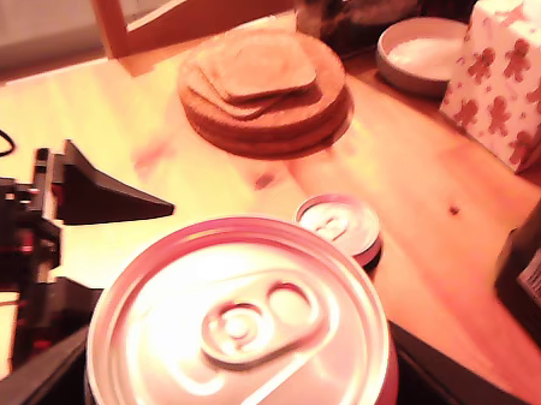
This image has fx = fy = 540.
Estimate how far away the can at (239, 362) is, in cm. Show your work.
Actual size ≈ 5.5 cm
Endpoints: (87, 362), (396, 362)
Size in the image = 396 - 87 = 309 px
Distance from the camera = focal length * actual size / size in the image = 540 * 5.5 / 309 = 9.6 cm
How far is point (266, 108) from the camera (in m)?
0.555
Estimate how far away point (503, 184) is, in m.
0.525
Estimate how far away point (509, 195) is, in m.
0.515
